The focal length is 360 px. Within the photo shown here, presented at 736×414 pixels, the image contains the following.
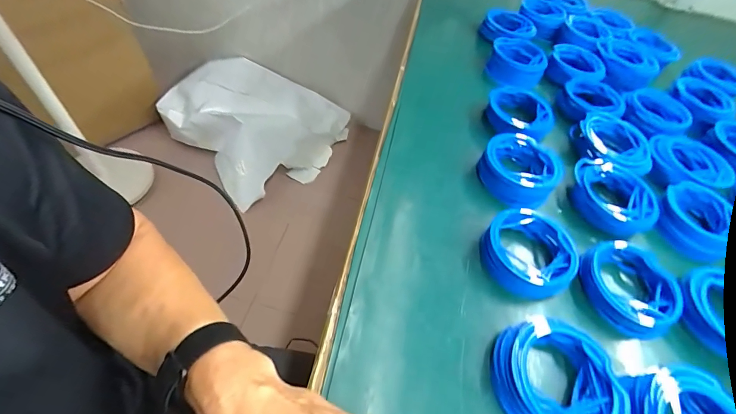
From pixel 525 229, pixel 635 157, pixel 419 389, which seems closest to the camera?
pixel 419 389

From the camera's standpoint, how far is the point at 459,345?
34.3 centimetres

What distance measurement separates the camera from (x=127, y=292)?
0.960ft

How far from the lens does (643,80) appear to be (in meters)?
0.667

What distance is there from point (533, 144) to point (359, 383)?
38.2 centimetres

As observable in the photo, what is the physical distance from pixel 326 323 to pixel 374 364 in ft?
0.185

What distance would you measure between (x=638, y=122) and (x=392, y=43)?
907 mm

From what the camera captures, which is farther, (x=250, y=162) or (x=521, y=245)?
(x=250, y=162)

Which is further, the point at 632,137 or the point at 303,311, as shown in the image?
the point at 303,311

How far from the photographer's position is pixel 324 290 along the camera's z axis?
1371 millimetres

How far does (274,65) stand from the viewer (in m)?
1.616

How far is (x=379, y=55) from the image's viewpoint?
4.534ft

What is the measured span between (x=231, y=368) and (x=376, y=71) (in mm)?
1400

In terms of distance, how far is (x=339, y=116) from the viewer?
1.482 meters

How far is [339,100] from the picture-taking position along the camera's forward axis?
1702 mm

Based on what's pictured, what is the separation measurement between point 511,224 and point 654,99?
1.426 feet

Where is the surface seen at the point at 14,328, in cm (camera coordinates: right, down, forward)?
(-19.7, 6.8, 20.1)

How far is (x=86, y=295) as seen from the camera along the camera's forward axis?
0.971 ft

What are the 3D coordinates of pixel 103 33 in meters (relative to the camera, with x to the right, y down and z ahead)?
(-0.851, -0.558, 1.155)

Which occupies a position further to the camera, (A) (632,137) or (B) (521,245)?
(A) (632,137)

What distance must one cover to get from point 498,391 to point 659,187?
0.410 m

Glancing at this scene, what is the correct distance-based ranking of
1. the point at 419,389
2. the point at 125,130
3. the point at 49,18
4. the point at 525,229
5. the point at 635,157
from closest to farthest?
the point at 419,389 < the point at 525,229 < the point at 635,157 < the point at 49,18 < the point at 125,130

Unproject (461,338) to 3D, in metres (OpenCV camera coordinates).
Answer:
(0.090, 0.127, 0.347)
